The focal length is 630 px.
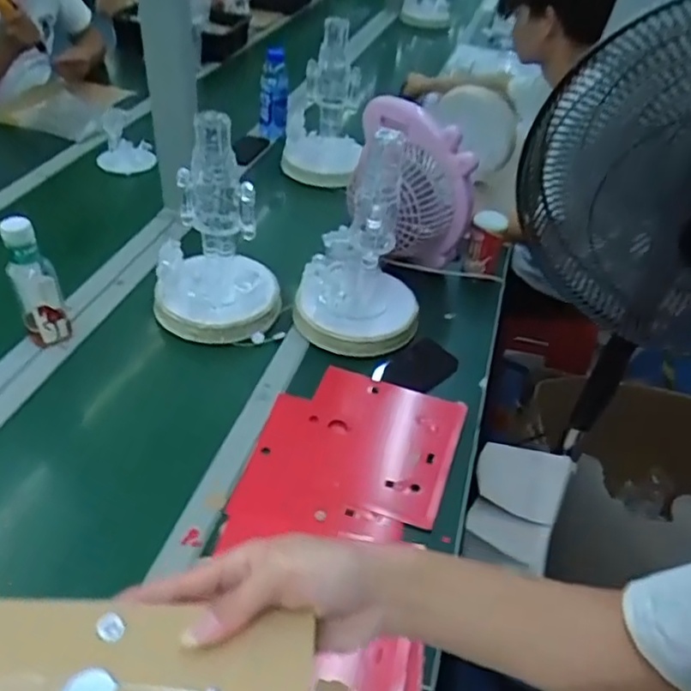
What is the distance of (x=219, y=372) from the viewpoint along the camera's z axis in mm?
1118

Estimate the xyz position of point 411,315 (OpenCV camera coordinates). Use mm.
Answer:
(111, -51, 1067)

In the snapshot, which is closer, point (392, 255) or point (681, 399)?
point (392, 255)

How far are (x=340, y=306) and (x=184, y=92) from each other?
0.56 meters

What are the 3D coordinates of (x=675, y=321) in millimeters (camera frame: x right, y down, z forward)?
(357, -26, 684)

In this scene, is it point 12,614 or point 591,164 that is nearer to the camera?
point 12,614

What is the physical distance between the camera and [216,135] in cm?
96.1

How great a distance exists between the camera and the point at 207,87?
2.34 m

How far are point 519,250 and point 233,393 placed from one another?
29.85 inches

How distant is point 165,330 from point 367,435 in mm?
406

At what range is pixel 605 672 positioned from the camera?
375 mm

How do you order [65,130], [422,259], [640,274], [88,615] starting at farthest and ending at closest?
1. [65,130]
2. [422,259]
3. [640,274]
4. [88,615]

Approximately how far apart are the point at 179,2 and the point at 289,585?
112.2 centimetres

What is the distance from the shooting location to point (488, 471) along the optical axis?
3.227 ft

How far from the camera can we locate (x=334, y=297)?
39.83 inches

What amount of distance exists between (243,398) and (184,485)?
0.22 meters

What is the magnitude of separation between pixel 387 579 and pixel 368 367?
0.64 metres

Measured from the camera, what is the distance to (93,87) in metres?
1.96

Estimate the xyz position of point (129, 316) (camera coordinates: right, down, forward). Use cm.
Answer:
(-36.1, -4.8, 105.7)

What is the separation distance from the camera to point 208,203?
1020 mm

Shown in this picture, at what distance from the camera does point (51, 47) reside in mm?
2130

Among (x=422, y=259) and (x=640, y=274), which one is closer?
(x=640, y=274)

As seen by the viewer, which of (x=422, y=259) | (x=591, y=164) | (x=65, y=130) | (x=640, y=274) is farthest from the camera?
(x=65, y=130)
